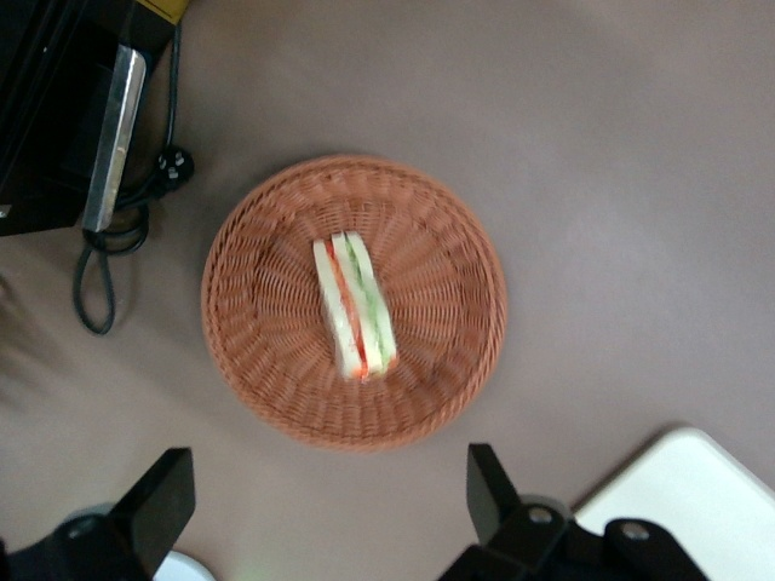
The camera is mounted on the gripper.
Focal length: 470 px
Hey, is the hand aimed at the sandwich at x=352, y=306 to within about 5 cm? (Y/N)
Y
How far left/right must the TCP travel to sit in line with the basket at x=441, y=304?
right by 6.6 cm
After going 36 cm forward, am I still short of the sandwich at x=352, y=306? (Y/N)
N
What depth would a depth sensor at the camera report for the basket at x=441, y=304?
around 48.6 cm
